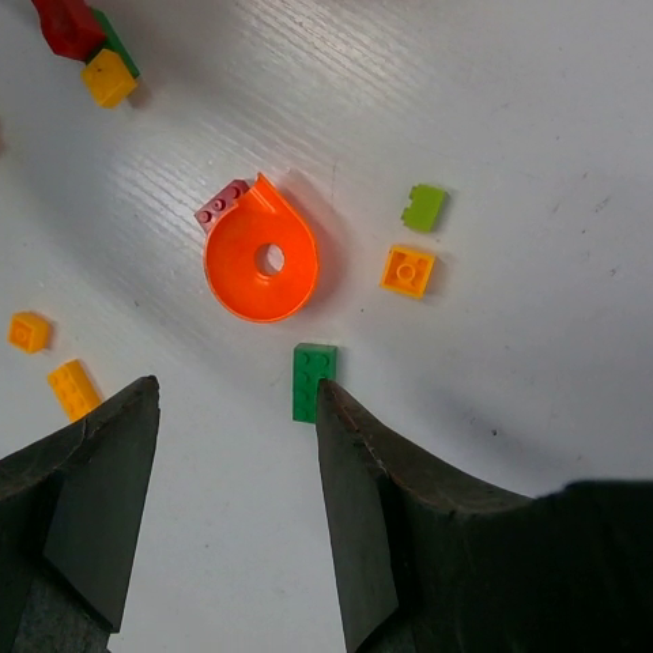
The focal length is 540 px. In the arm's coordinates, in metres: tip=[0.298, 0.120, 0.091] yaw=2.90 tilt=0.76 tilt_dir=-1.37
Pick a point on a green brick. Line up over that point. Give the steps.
Green brick: pixel (314, 361)
Spot straight below the gripper: (316, 331)
Gap right in the image ≈ 0.002 m
Gap up in the image ≈ -0.010 m
Image right, in the arm's axes = (cos(yaw), sin(yaw)) = (cos(2.90), sin(2.90)) = (-0.971, 0.239)
Image up, in the arm's axes = (-sin(yaw), cos(yaw)) = (-0.239, -0.971)
Move = gap right × image right + gap up × image up = 0.002 × (-0.971, 0.239) + (-0.010) × (-0.239, -0.971) = (0.000, 0.010) m
Goal = tip + move = (0.298, 0.120) + (0.000, 0.010) = (0.298, 0.130) m
Length of the move = √(0.000² + 0.010²) = 0.010 m
Lined up to begin with (within 0.02 m)? 0.010 < 0.02, so yes
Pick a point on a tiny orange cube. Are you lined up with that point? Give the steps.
Tiny orange cube: pixel (404, 275)
Spot straight below the gripper: (316, 331)
Gap right in the image ≈ 0.035 m
Gap up in the image ≈ 0.026 m
Image right, in the arm's axes = (cos(yaw), sin(yaw)) = (cos(2.90), sin(2.90)) = (-0.971, 0.239)
Image up, in the arm's axes = (-sin(yaw), cos(yaw)) = (-0.239, -0.971)
Move = gap right × image right + gap up × image up = 0.035 × (-0.971, 0.239) + 0.026 × (-0.239, -0.971) = (-0.040, -0.017) m
Goal = tip + move = (0.298, 0.120) + (-0.040, -0.017) = (0.258, 0.103) m
Length of the move = √((-0.040)² + (-0.017)²) = 0.043 m
Lined up (within 0.02 m)? 0.043 ≥ 0.02, so no
